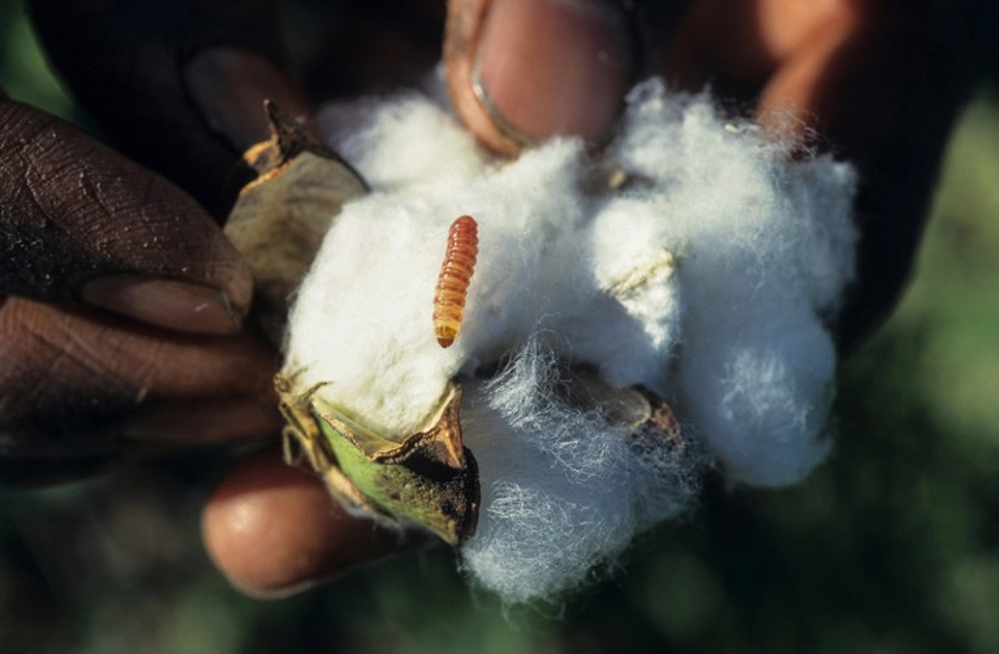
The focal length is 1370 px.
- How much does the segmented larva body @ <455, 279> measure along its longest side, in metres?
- 0.012 m
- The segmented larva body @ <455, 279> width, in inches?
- 0.1 in
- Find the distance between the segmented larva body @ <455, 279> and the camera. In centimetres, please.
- 12.4 cm
